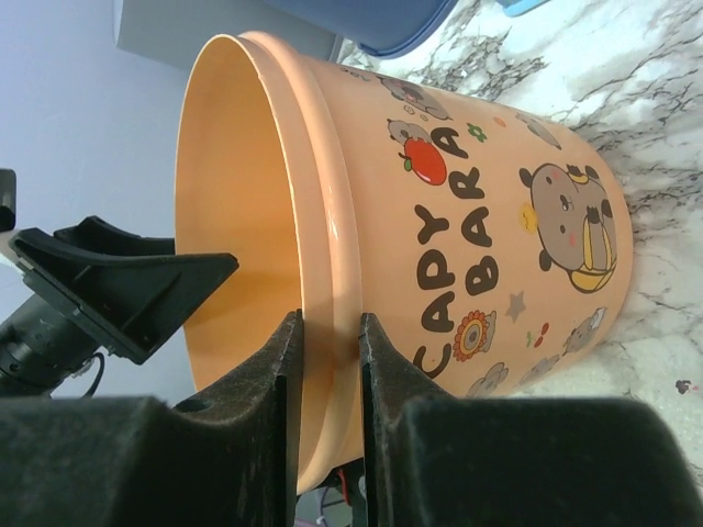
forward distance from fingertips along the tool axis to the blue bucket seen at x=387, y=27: 41.1 centimetres.
